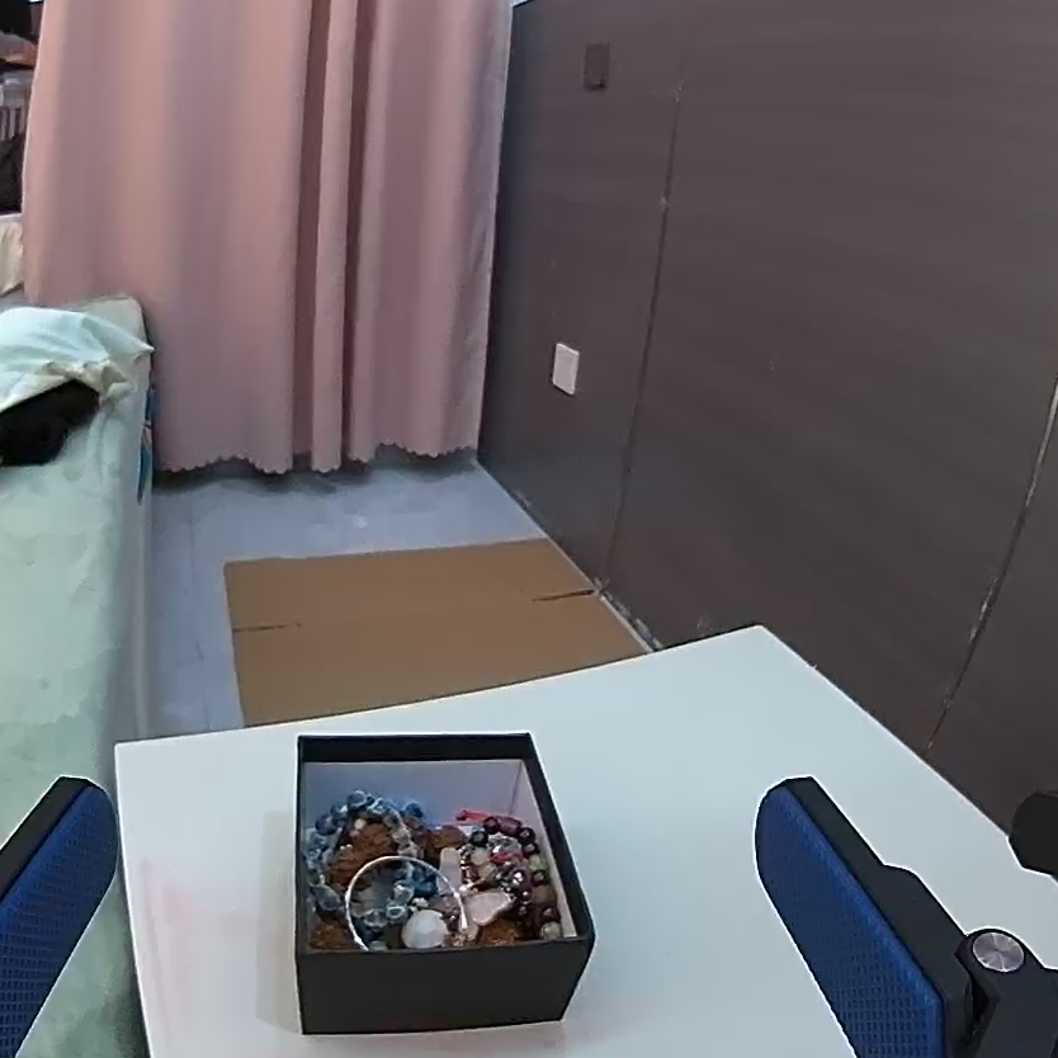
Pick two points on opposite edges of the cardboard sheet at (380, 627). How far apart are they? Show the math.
Physical size ~ 66.2 cm
Edges: (233, 645), (602, 602)
Size in the image = sqrt((602 - 233)**2 + (645 - 602)**2) = 371 px
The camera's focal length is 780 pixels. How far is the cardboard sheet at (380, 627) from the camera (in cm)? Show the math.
Depth = focal length * physical size / size in the image = 780 * 66.2 / 371 = 139.2 cm
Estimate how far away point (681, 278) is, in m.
1.118
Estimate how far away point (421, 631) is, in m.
1.306
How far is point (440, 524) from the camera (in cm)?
167.7
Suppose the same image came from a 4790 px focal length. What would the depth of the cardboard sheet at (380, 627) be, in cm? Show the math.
Depth = focal length * physical size / size in the image = 4790 * 66.2 / 371 = 854.7 cm
